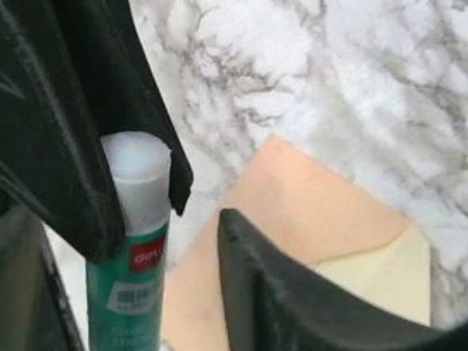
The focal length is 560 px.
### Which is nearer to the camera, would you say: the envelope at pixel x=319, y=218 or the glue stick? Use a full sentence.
Between the envelope at pixel x=319, y=218 and the glue stick, the one that comes first in depth is the glue stick.

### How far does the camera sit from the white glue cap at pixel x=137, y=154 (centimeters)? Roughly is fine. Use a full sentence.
The distance from the camera to the white glue cap at pixel x=137, y=154 is 12 centimeters.

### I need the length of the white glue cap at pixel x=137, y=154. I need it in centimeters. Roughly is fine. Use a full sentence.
The longest side of the white glue cap at pixel x=137, y=154 is approximately 2 centimeters.

